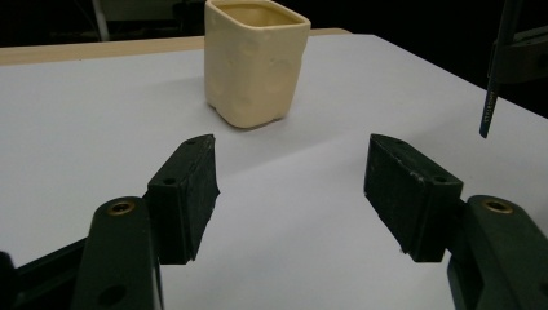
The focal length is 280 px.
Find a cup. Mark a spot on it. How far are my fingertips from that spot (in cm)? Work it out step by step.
Where the fingertips would meet: pixel (297, 173), depth ~ 11.4 cm
Cup: pixel (256, 30), depth ~ 22.9 cm
Forward = object depth - fingertip depth = 22.9 - 11.4 = 11.5 cm
Right of the fingertips ~ -2.4 cm
Down from the fingertips ~ -10.9 cm
Straight-line distance = sqrt(forward**2 + right**2 + down**2) = sqrt(11.5**2 + (-2.4)**2 + (-10.9)**2) = 16.0 cm
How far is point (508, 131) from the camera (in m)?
0.404
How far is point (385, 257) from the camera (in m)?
0.214
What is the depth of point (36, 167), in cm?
22.0
